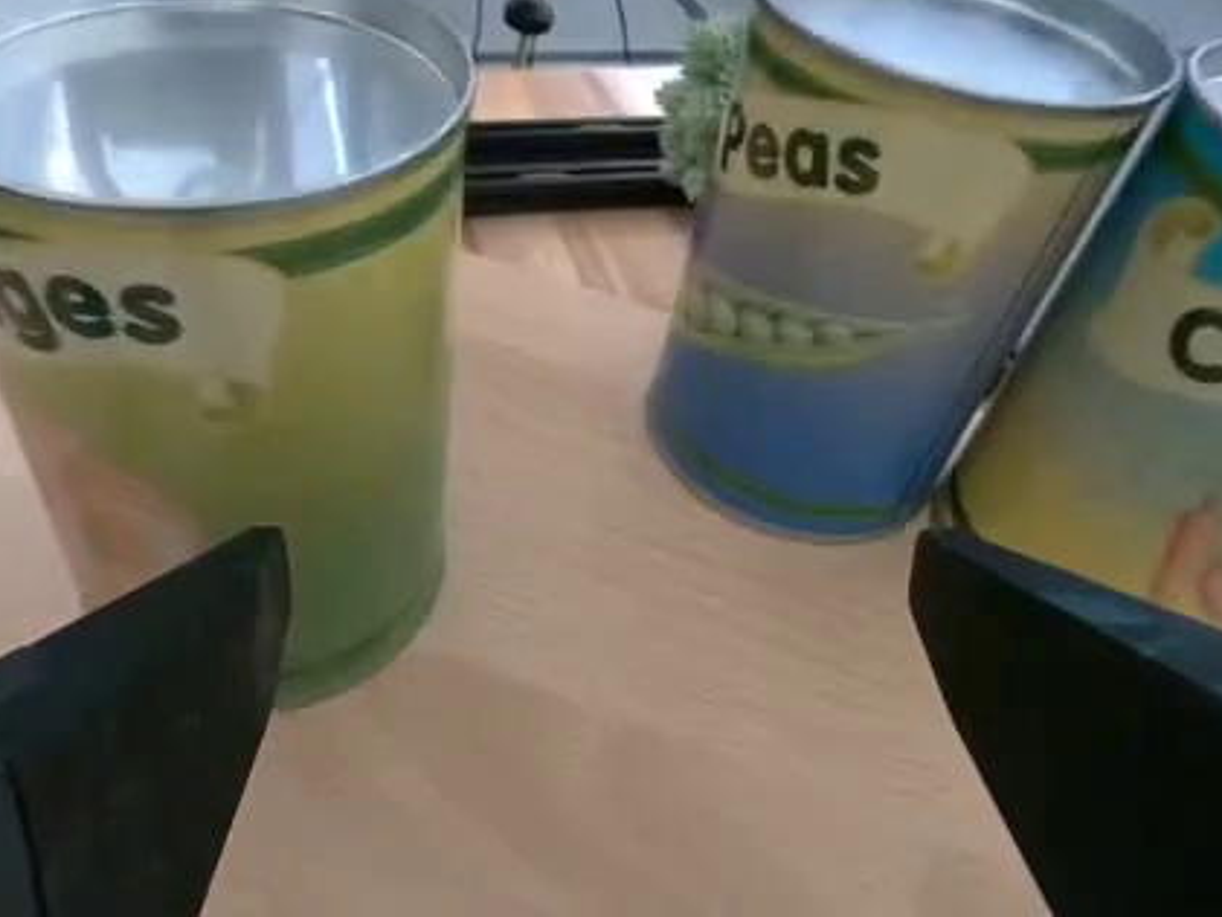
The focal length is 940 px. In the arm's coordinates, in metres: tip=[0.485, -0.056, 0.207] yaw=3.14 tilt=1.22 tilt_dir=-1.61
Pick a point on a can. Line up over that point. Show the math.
Can: at (950, 91)
Spot straight below the gripper: (557, 814)
Gap right in the picture ≈ 0.044 m
Gap up in the picture ≈ 0.055 m
Picture right, in the arm's axes = (cos(yaw), sin(yaw)) = (cos(3.14), sin(3.14)) = (-1.000, 0.002)
Picture up, in the arm's axes = (-sin(yaw), cos(yaw)) = (-0.002, -1.000)
Move = gap right × picture right + gap up × picture up = 0.044 × (-1.000, 0.002) + 0.055 × (-0.002, -1.000) = (-0.044, -0.055) m
Target = tip + move = (0.485, -0.056) + (-0.044, -0.055) = (0.441, -0.111) m
Distance to move = √((-0.044)² + (-0.055)²) = 0.070 m
Lined up already (within 0.02 m)? 0.070 ≥ 0.02, so no
